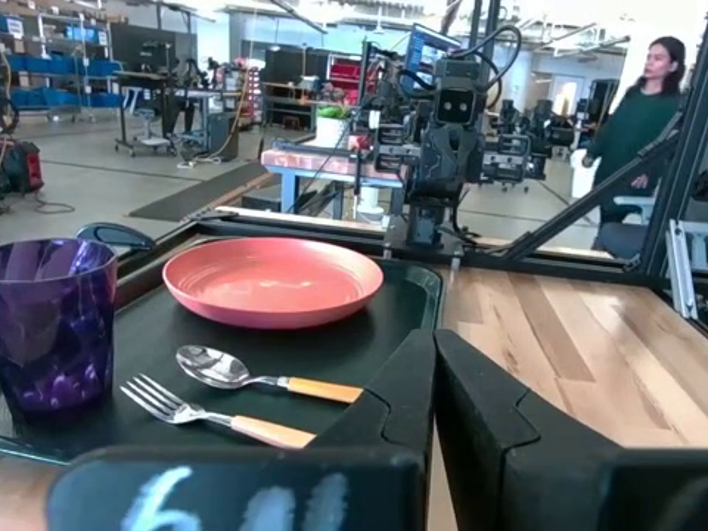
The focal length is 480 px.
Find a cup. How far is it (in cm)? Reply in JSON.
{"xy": [40, 282], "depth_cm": 30.8}
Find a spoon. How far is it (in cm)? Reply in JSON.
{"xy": [207, 363], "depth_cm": 42.4}
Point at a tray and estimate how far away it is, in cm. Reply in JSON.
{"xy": [338, 353], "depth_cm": 47.7}
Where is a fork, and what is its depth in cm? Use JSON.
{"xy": [148, 393], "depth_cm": 38.4}
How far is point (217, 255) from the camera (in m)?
0.633
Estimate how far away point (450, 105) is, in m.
0.595
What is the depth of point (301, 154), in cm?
182.1
